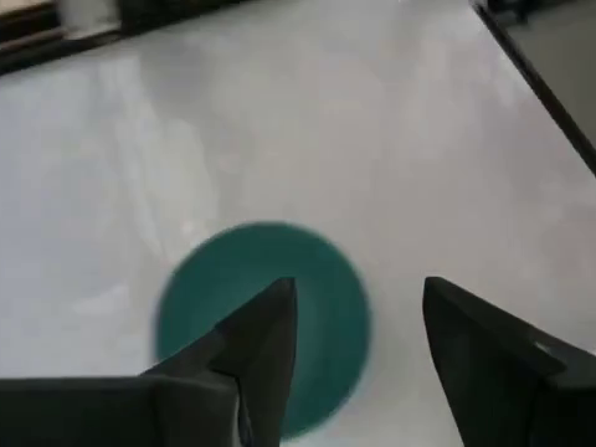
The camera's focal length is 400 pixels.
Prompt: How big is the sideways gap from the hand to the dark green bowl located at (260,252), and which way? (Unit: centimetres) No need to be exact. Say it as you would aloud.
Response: Six centimetres left.

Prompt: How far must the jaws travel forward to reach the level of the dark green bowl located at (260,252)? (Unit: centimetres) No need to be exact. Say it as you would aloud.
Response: Twenty-one centimetres.

